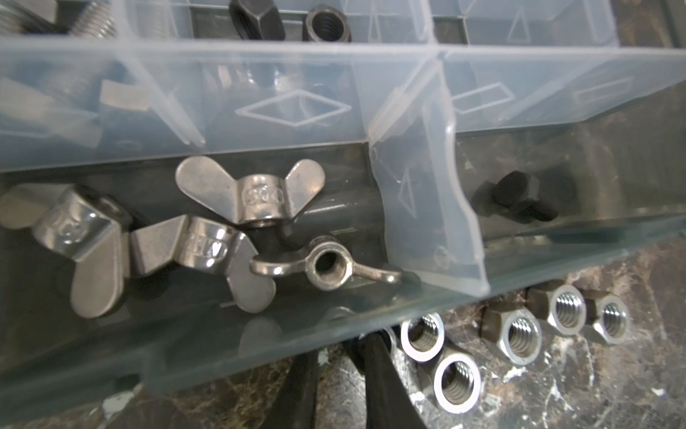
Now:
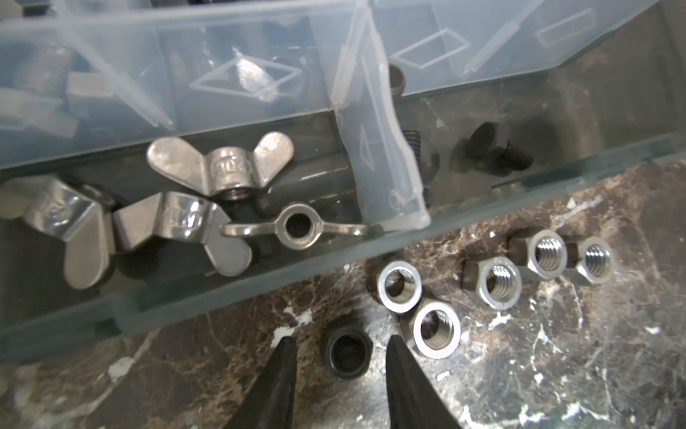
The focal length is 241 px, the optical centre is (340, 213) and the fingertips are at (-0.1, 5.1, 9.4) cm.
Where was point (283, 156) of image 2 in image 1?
[315, 186]
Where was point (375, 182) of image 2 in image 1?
[415, 229]
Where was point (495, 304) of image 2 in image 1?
[515, 358]
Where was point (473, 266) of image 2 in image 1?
[494, 316]
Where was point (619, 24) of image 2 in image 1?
[650, 92]
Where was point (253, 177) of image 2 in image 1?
[284, 207]
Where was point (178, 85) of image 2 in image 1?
[215, 105]
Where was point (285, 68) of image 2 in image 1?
[335, 103]
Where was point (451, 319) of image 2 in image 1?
[473, 372]
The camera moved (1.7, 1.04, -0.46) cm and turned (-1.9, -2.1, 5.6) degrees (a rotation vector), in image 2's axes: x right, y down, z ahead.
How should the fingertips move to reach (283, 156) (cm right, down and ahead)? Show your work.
Same point in image 1: (315, 186)
Lens distortion: small
With the camera's turn undone = (315, 186) rotated by (1.9, 2.1, -5.6) degrees = (321, 180)
Disparity in x = 321 - 283 = 38 px
Pixels from centre = 321 - 340 = -19 px
Depth = (focal length * move right - pixels from centre * move ahead) / disparity = (241 * 1.7 - (-19) * (-0.46)) / 38 = (409.7 - 8.74) / 38 = 400.96 / 38 = 10.6 cm
Right of the camera ~ -2.5 cm
Down from the camera ~ -2.3 cm
Offset = (right, down, depth) - fingertips = (-2.5, -2.3, 10.6) - (-0.1, 5.1, 9.4) = (-2.4, -7.4, 1.2) cm
Between the fingers? no
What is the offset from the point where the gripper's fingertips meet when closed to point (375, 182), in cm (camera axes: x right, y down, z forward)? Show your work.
Same point in image 1: (415, 229)
Lens distortion: small
With the camera's turn undone = (415, 229) rotated by (1.9, 2.1, -5.6) degrees = (426, 213)
Disparity in x = 426 - 375 = 51 px
Pixels from centre = 426 - 340 = 86 px
Depth = (focal length * move right - pixels from centre * move ahead) / disparity = (241 * 1.7 - 86 * (-0.46)) / 51 = (409.7 - (-39.56)) / 51 = 449.26 / 51 = 8.8 cm
Right of the camera = (x - centre x) * depth / focal length = (375 - 340) * 8.8 / 241 = 1.3 cm
Down from the camera = (y - centre y) * depth / focal length = (182 - 213) * 8.8 / 241 = -1.1 cm
Offset = (right, down, depth) - fingertips = (1.3, -1.1, 8.8) - (-0.1, 5.1, 9.4) = (1.4, -6.2, -0.6) cm
Between the fingers? no
